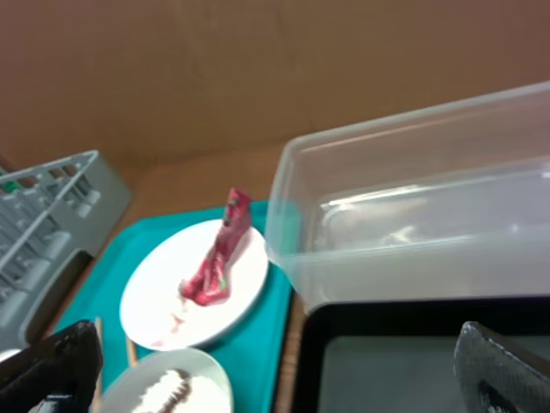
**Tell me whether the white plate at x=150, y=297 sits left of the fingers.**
Yes

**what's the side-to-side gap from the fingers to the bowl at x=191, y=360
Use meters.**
0.077 m left

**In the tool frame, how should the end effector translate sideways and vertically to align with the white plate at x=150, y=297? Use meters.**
0.155 m left / 0.220 m down

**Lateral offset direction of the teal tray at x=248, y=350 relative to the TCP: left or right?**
Left

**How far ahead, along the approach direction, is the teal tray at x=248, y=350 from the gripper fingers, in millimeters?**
Roughly 201 mm

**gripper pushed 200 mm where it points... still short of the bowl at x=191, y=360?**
No

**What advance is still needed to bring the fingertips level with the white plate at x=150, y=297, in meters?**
Roughly 0.292 m

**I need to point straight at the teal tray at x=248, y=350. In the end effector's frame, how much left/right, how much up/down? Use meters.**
0.029 m left / 0.210 m down

